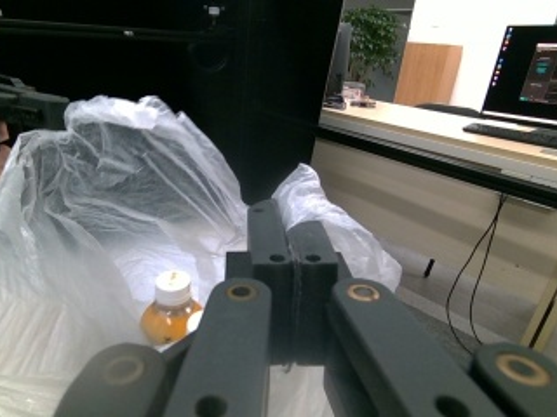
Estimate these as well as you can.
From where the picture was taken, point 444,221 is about 156 cm away.
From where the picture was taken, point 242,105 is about 157 cm away.
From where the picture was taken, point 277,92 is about 154 cm away.
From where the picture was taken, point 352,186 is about 182 cm away.
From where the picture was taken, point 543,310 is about 141 cm away.
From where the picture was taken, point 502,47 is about 162 cm away.
